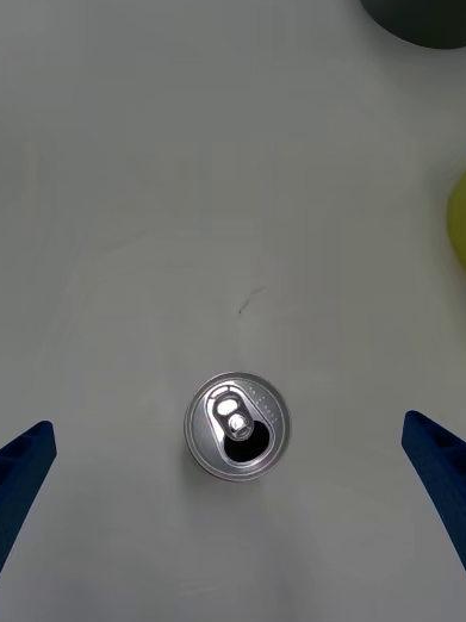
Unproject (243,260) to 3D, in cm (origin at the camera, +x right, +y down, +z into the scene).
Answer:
(0.8, -4.0, 36.5)

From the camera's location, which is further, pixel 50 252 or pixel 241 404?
pixel 50 252

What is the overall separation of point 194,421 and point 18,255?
8.01 inches

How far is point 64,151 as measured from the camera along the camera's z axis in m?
0.375

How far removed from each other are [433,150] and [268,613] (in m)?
0.397

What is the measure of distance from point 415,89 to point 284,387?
0.327m

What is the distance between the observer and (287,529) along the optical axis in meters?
0.307

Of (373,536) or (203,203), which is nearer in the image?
(373,536)

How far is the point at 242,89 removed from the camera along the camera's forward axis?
0.422 metres

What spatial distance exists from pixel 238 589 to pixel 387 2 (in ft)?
1.729

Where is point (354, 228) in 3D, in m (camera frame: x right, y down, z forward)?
(0.101, -0.069, 0.391)

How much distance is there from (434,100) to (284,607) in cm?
45.1

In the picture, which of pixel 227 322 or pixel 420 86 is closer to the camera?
pixel 227 322

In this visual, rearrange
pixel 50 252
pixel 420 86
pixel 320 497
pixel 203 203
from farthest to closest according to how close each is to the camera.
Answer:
pixel 420 86 > pixel 203 203 > pixel 50 252 > pixel 320 497

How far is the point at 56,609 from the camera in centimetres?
27.5

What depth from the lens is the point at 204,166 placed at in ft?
1.276

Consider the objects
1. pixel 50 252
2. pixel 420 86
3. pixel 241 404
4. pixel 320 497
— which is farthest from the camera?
pixel 420 86

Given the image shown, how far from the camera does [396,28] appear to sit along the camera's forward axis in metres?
0.466

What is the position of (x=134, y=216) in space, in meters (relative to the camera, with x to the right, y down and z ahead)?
(-0.077, -0.074, 0.365)

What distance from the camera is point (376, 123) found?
0.432m

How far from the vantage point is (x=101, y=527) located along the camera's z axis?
0.959 feet

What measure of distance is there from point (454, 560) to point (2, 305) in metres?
0.356

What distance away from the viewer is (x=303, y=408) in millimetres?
335
